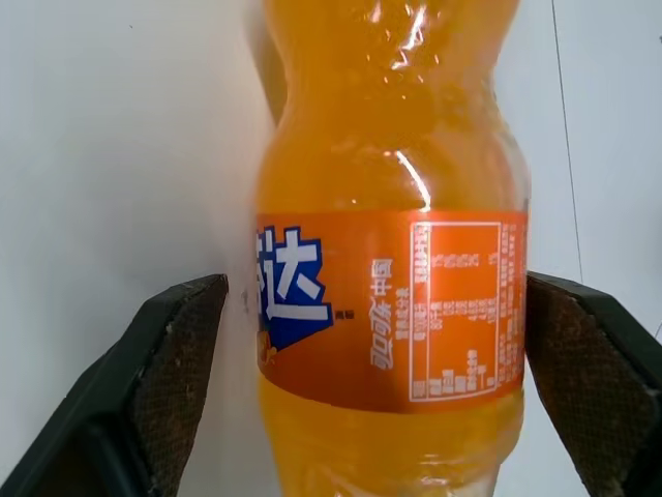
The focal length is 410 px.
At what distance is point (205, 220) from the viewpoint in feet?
0.325

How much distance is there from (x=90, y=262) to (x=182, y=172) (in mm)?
28

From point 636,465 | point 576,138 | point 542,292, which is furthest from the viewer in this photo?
point 576,138

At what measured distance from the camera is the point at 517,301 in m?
0.076

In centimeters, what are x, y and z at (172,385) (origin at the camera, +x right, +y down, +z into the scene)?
(-2.6, 2.3, 6.9)

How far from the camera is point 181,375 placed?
0.237 feet

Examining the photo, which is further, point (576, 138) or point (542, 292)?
point (576, 138)

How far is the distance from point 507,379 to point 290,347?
0.130 feet

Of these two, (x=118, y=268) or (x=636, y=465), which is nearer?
(x=636, y=465)

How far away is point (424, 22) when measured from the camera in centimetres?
7.4

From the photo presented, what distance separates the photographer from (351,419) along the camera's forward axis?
0.070 meters

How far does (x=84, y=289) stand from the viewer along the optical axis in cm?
8.8

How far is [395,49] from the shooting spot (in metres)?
0.074

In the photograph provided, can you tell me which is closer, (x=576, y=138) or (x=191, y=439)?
(x=191, y=439)

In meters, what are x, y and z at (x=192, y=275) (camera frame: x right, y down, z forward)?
(-0.032, 0.007, 0.098)

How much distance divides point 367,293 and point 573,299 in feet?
0.127

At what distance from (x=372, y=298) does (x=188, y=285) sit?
0.039 metres

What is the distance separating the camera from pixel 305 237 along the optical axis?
7.0cm

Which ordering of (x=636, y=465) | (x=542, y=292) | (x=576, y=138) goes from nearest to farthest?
1. (x=636, y=465)
2. (x=542, y=292)
3. (x=576, y=138)

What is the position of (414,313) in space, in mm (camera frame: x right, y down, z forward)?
(14, 11, 67)

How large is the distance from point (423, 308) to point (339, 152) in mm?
30

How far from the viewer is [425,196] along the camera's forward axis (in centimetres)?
6.8
